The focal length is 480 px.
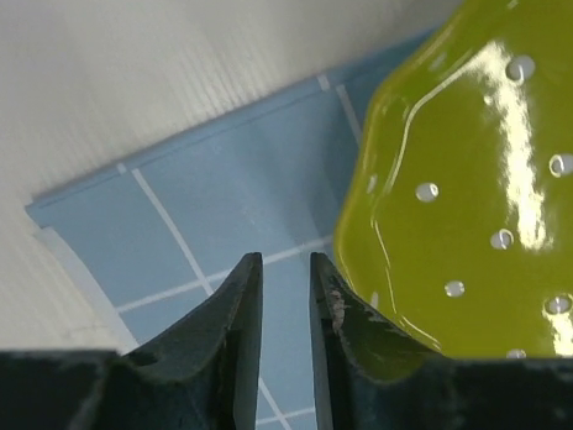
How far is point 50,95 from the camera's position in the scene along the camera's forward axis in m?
0.175

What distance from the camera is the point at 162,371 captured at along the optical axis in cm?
6.7

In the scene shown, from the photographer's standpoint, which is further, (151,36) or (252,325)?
(151,36)

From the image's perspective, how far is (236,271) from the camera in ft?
0.413

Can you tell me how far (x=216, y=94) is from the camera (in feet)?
0.558

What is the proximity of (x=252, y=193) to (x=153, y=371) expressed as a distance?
12.3cm

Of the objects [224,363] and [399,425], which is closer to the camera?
[399,425]

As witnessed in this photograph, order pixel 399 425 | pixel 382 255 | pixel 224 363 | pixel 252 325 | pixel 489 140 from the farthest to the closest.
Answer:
pixel 382 255 → pixel 489 140 → pixel 252 325 → pixel 224 363 → pixel 399 425

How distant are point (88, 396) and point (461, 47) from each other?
0.476ft

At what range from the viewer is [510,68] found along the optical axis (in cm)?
15.0

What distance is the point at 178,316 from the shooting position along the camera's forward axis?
0.216m

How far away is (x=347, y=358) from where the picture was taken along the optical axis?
0.072 metres

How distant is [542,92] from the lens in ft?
0.498

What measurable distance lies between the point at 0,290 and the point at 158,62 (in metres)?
0.131

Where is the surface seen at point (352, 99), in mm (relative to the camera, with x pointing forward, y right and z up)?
(167, 23, 40)

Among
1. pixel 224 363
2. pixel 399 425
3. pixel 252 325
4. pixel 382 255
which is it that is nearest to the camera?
pixel 399 425

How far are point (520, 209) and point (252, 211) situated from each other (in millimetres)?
99

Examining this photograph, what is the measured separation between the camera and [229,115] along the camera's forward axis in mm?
173

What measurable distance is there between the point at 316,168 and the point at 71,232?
0.347 feet

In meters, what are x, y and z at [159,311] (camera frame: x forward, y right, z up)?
(0.215, -0.056, -0.043)

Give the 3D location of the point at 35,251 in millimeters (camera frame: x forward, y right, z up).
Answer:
(206, -107, -15)

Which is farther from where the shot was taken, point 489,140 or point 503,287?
point 503,287

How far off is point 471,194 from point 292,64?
0.254 feet
